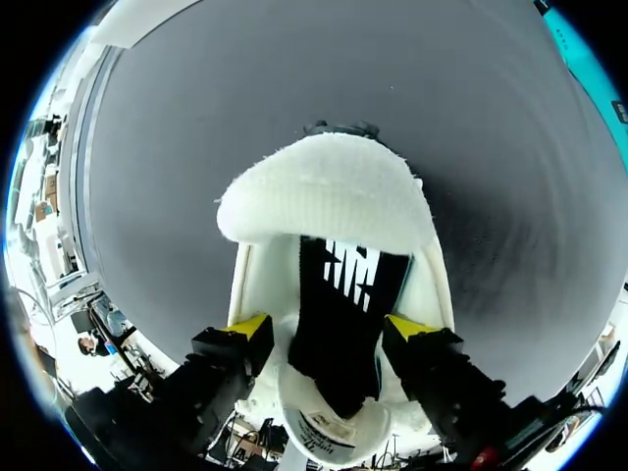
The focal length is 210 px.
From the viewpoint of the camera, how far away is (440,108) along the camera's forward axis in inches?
4.31

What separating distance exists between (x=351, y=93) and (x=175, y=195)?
19.3 centimetres

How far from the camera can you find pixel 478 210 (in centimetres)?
12.6

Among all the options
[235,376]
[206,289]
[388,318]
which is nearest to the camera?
[235,376]

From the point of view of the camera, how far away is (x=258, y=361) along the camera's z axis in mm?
80

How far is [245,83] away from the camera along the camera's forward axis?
0.12m

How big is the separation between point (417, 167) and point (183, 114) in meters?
0.22

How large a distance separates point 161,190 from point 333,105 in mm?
202

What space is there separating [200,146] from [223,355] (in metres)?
0.17

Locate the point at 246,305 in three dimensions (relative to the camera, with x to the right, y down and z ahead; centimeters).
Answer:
(-4.0, 3.2, 9.3)

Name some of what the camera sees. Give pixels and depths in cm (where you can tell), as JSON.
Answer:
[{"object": "black insole", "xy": [340, 303], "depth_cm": 11.3}, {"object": "white tongue", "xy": [324, 190]}]

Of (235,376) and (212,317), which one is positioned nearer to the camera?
(235,376)

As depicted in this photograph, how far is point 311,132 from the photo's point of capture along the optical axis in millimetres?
130

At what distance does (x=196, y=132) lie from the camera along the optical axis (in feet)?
0.48

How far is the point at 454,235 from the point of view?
13.5 centimetres

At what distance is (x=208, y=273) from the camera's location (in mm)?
188

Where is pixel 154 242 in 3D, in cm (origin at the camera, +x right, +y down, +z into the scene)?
(-22.6, 0.2, 19.7)
